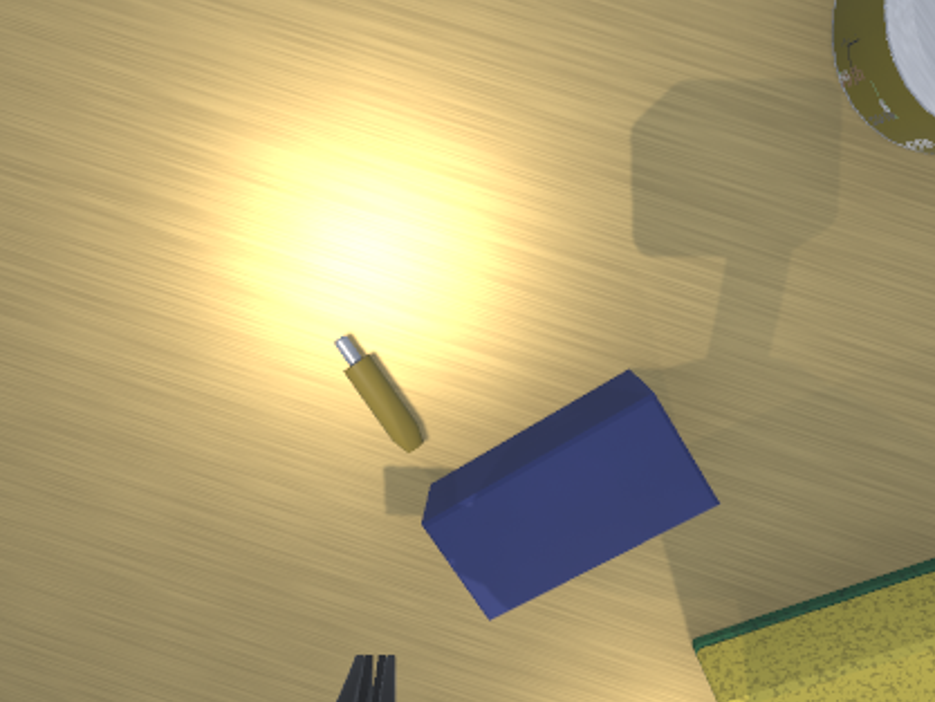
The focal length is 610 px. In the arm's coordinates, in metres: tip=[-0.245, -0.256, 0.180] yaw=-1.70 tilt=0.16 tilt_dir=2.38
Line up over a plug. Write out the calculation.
Plug: pixel (380, 398)
Where the gripper would land: (425, 488)
Error right in the image: about -0.016 m
Error up in the image: about 0.040 m
Image right, in the arm's axes = (cos(yaw), sin(yaw)) = (cos(-1.70), sin(-1.70)) = (-0.129, -0.992)
Image up, in the arm's axes = (-sin(yaw), cos(yaw)) = (0.992, -0.129)
Move = error right * image right + error up * image up = -0.016 * (-0.129, -0.992) + 0.040 * (0.992, -0.129) = (0.042, 0.011) m
New position = tip + move = (-0.245, -0.256) + (0.042, 0.011) = (-0.203, -0.245) m
Length of the move = sqrt(0.042^2 + 0.011^2) = 0.043 m
Lined up already (within 0.02 m)? 0.043 >= 0.02, so no
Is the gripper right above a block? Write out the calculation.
Block: pixel (566, 496)
Where the gripper would land: (425, 488)
Error right in the image: about 0.049 m
Error up in the image: about 0.015 m
Image right, in the arm's axes = (cos(yaw), sin(yaw)) = (cos(-1.70), sin(-1.70)) = (-0.129, -0.992)
Image up, in the arm's axes = (-sin(yaw), cos(yaw)) = (0.992, -0.129)
Move = error right * image right + error up * image up = 0.049 * (-0.129, -0.992) + 0.015 * (0.992, -0.129) = (0.009, -0.051) m
New position = tip + move = (-0.245, -0.256) + (0.009, -0.051) = (-0.236, -0.307) m
Length of the move = sqrt(0.009^2 + (-0.051)^2) = 0.052 m
Lined up (within 0.02 m)? 0.052 >= 0.02, so no
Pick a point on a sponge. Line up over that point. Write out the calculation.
Sponge: pixel (895, 696)
Where the gripper would land: (425, 488)
Error right in the image: about 0.165 m
Error up in the image: about -0.050 m
Image right, in the arm's axes = (cos(yaw), sin(yaw)) = (cos(-1.70), sin(-1.70)) = (-0.129, -0.992)
Image up, in the arm's axes = (-sin(yaw), cos(yaw)) = (0.992, -0.129)
Move = error right * image right + error up * image up = 0.165 * (-0.129, -0.992) + (-0.050) * (0.992, -0.129) = (-0.071, -0.157) m
New position = tip + move = (-0.245, -0.256) + (-0.071, -0.157) = (-0.316, -0.413) m
Length of the move = sqrt((-0.071)^2 + (-0.157)^2) = 0.172 m
Lined up already (within 0.02 m)? 0.172 >= 0.02, so no
